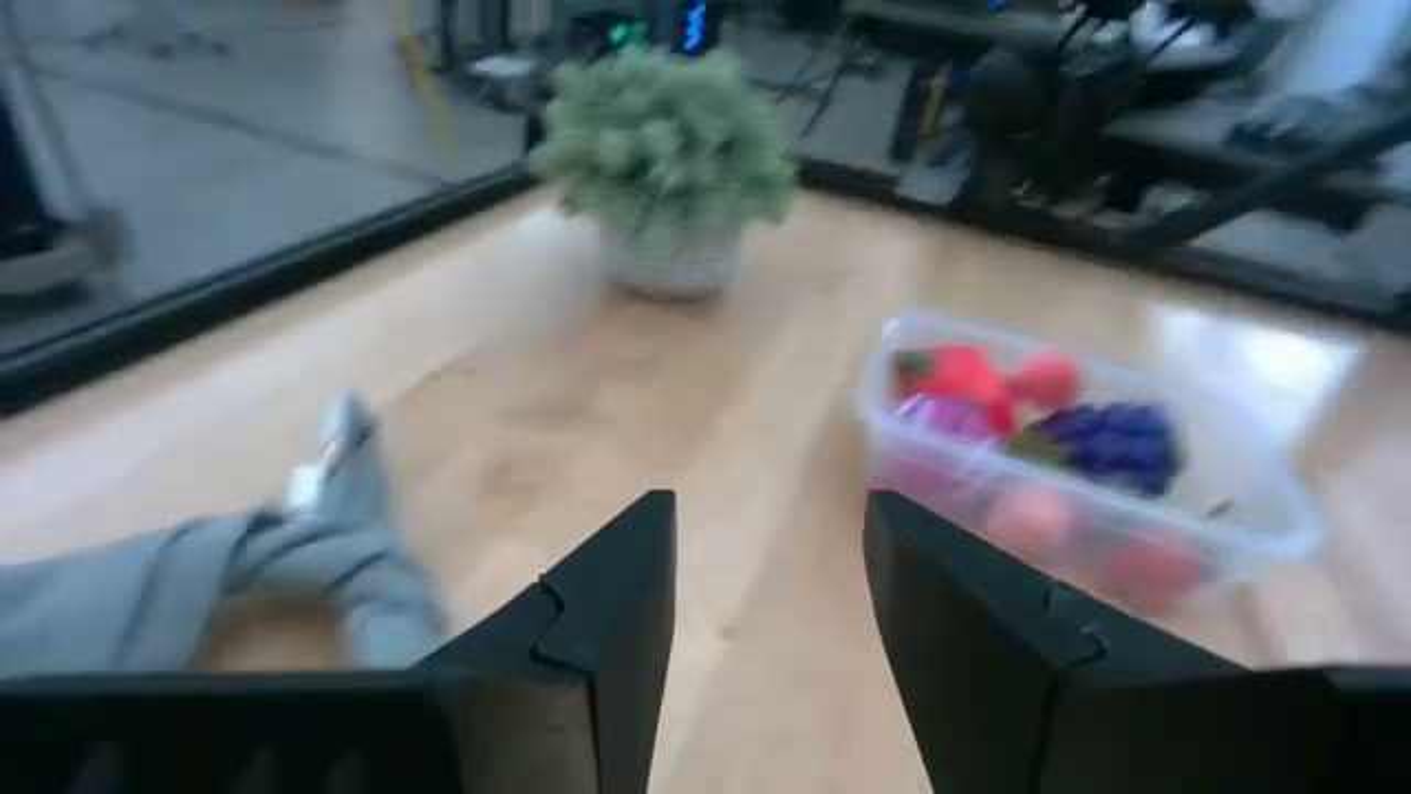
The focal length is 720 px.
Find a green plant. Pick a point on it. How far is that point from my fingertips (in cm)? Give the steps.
Where the fingertips would meet: pixel (777, 529), depth ≈ 11.0 cm
Green plant: pixel (664, 151), depth ≈ 37.5 cm
Forward = object depth - fingertip depth = 37.5 - 11.0 = 26.5 cm
Right of the fingertips ≈ -3.4 cm
Down from the fingertips ≈ -15.2 cm
Straight-line distance = √(forward² + right² + down²) = √(26.5² + (-3.4)² + (-15.2)²) = 30.7 cm
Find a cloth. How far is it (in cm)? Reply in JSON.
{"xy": [111, 605], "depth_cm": 19.4}
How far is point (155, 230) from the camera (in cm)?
217.6
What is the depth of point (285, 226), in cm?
233.5
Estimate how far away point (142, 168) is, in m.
2.550
